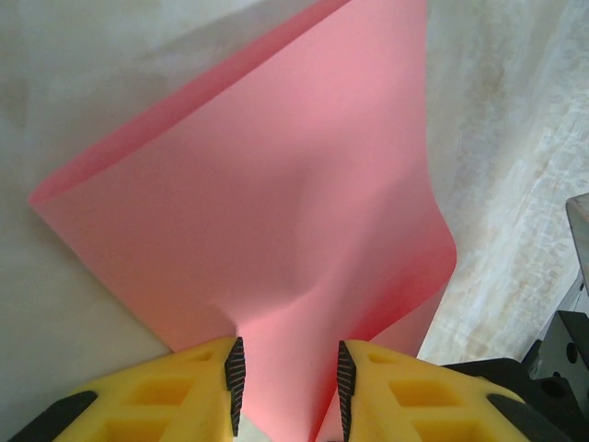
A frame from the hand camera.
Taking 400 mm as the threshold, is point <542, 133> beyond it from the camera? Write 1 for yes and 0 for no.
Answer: 0
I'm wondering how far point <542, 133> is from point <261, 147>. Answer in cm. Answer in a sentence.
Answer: Point <261, 147> and point <542, 133> are 20.0 cm apart.
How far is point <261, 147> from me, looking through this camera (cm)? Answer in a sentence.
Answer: The z-distance from the camera to point <261, 147> is 7.9 cm.
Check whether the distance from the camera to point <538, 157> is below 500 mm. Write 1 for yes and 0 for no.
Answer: 1
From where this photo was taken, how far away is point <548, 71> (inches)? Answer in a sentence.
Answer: The camera sees point <548, 71> at a depth of 7.1 in.
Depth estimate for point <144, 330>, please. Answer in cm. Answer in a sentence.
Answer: From where the picture was taken, point <144, 330> is about 7.5 cm away.
